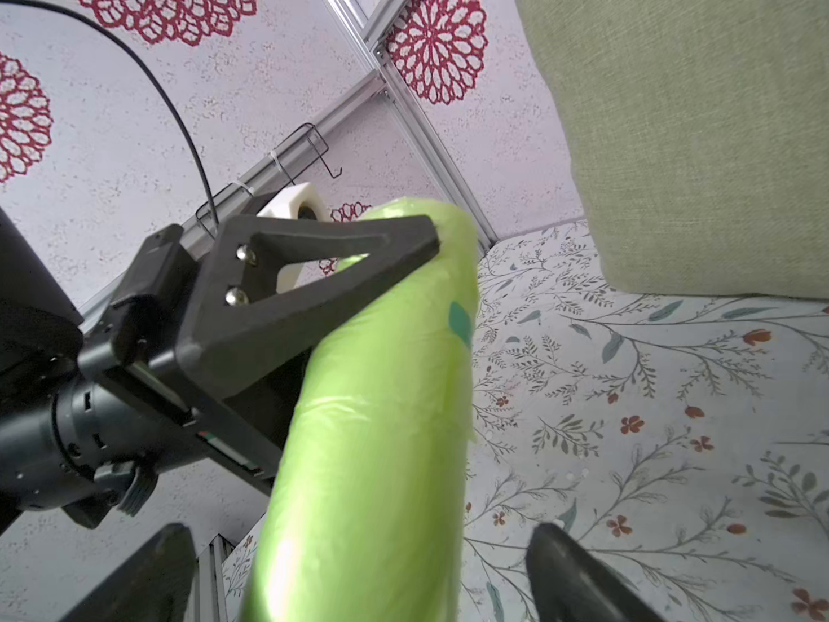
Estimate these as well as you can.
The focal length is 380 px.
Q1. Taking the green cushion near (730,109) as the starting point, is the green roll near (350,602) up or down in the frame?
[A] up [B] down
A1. B

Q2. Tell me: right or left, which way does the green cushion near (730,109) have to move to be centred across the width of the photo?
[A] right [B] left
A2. B

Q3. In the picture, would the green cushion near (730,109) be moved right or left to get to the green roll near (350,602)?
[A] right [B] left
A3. B

